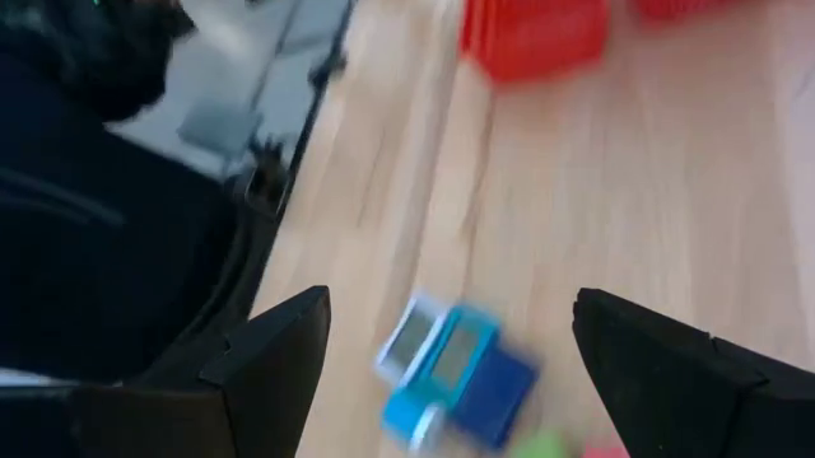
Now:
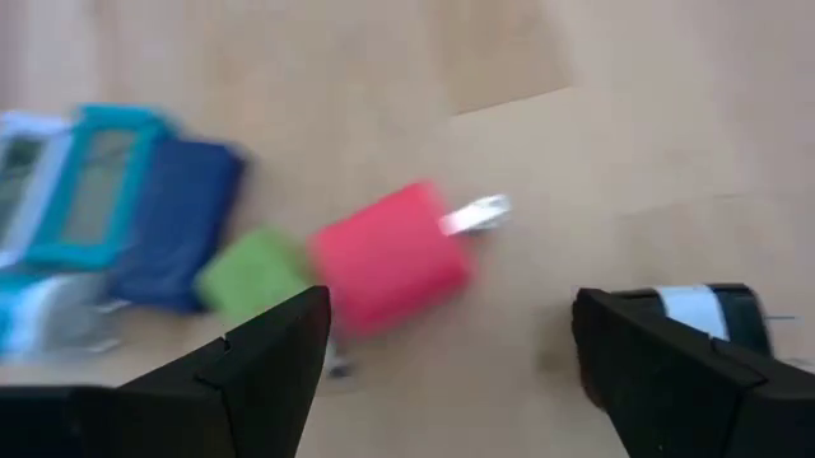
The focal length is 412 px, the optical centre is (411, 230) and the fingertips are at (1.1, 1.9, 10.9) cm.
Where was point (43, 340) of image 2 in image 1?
[428, 439]
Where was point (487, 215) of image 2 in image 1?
out of view
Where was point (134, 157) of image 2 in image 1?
[474, 351]
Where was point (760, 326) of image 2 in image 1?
out of view
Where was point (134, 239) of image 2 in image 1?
[470, 402]
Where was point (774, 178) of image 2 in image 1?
out of view
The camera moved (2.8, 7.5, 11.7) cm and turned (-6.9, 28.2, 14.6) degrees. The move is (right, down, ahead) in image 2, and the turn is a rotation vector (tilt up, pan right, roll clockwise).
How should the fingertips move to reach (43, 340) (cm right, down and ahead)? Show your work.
In image 1: (428, 439)
Lens distortion: small
Without the rotation = (428, 439) rotated by (6.9, -28.2, -14.6) degrees = (269, 408)
Disparity in x = 269 - 43 = 226 px
Pixels from centre = 269 - 411 = -142 px
Depth = (focal length · move right - pixels from centre · move ahead) / disparity = (412 · 2.8 - (-142) · 11.7) / 226 = (1153.6 - (-1661.4)) / 226 = 2815 / 226 = 12.5 cm
Right of the camera ≈ -11.3 cm
Down from the camera ≈ 3.4 cm
From the fingertips = (right, down, depth) - fingertips = (-11.3, 3.4, 12.5) - (1.1, 1.9, 10.9) = (-12.4, 1.5, 1.6) cm
Would closing now pinch that exact spot? no
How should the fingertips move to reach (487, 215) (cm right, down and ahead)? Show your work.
In image 1: out of view, so can't triangulate
Estimated depth ≈ 13.4 cm
Right of the camera = (x - centre x) · depth / focal length = (487 - 411) · 13.4 / 412 = 2.5 cm
Down from the camera = (y - centre y) · depth / focal length = (215 - 230) · 13.4 / 412 = -0.5 cm
From the fingertips = (right, down, depth) - fingertips = (2.5, -0.5, 13.4) - (1.1, 1.9, 10.9) = (1.4, -2.4, 2.5) cm
Would closing now pinch that exact spot? no
